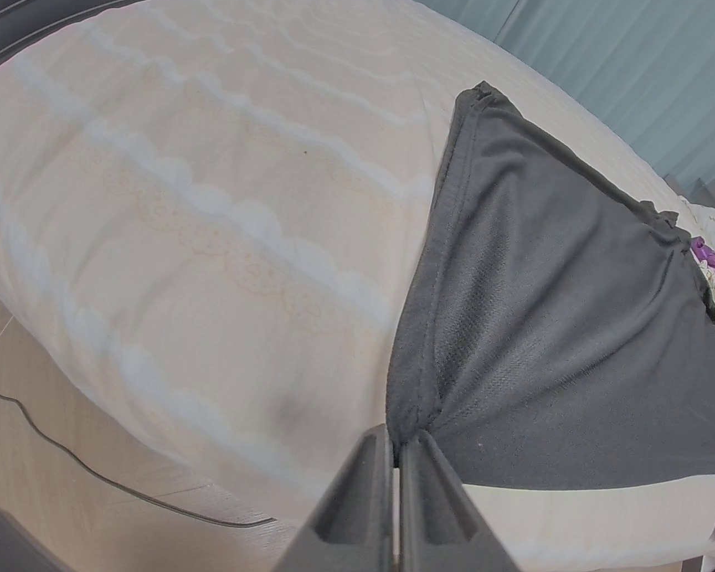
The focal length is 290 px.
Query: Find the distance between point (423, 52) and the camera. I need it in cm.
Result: Approximately 37.5 cm
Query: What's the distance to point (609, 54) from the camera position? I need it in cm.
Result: Approximately 80.7 cm
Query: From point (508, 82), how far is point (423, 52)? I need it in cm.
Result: Approximately 22.5 cm
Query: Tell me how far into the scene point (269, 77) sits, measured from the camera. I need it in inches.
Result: Approximately 7.8 in
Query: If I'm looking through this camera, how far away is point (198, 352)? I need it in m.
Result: Approximately 0.099 m
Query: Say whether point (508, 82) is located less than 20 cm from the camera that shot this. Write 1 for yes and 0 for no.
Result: 0
